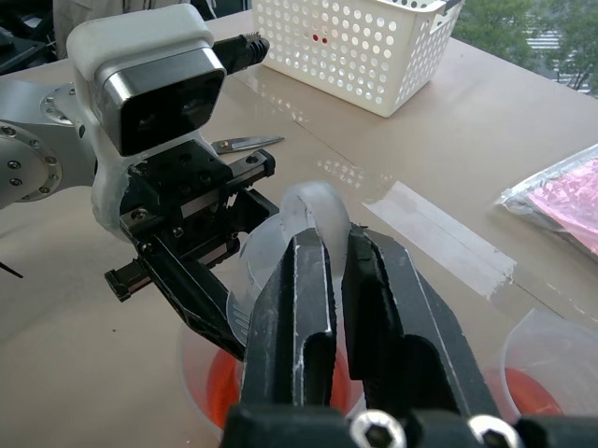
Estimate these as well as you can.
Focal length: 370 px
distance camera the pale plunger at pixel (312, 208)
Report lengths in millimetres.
Depth: 93 millimeters.
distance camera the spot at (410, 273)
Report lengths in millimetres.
Depth: 72 millimeters.
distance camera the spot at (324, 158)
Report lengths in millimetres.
Depth: 405 millimeters.
